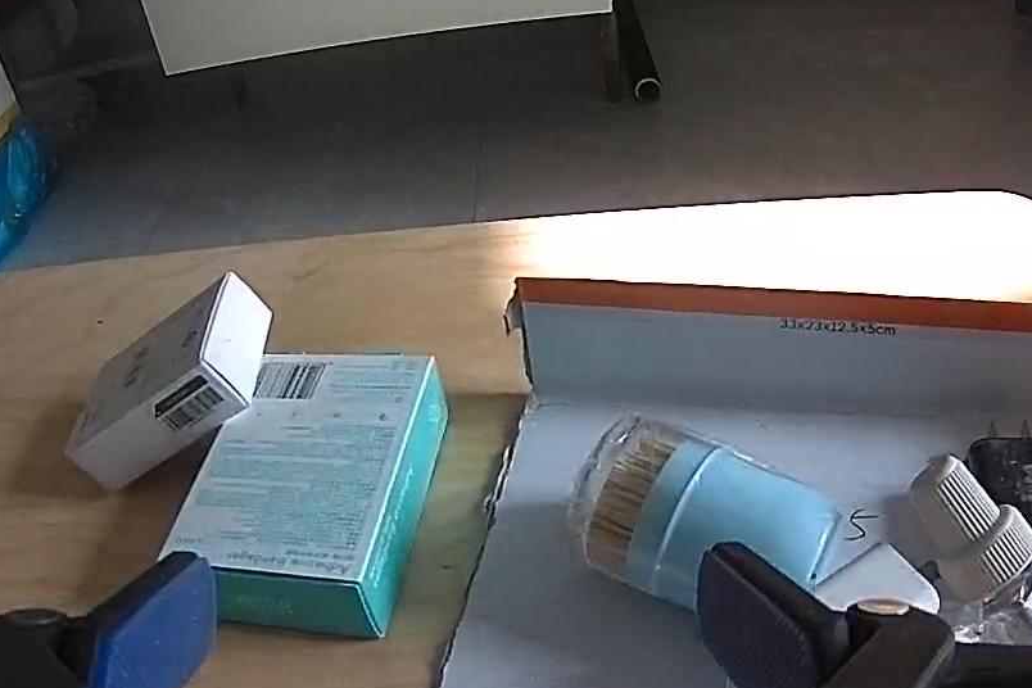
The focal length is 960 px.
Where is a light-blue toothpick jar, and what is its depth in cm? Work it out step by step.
Location: (705, 507)
Opposite edges: (680, 607), (745, 456)
Apparent span = √((745 - 680)² + (607 - 456)²) = 164 px
Real span ≈ 4.3 cm
Distance from the camera = focal length · real span / apparent span = 960 · 4.3 / 164 = 25.2 cm
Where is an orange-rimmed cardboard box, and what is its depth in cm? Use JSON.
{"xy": [833, 321], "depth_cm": 28.8}
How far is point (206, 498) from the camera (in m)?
0.290
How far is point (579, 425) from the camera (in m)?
0.324
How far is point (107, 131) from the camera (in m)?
1.497
